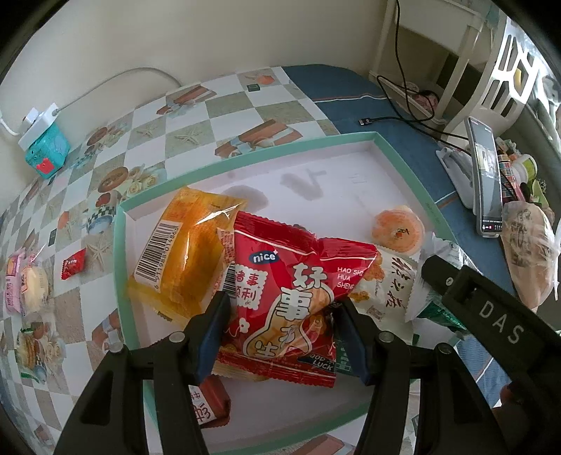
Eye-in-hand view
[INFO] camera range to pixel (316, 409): 127 millimetres
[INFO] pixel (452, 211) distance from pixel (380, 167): 115 millimetres
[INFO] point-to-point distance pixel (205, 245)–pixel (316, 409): 152 millimetres
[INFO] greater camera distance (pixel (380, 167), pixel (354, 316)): pixel (380, 167)
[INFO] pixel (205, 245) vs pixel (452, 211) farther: pixel (452, 211)
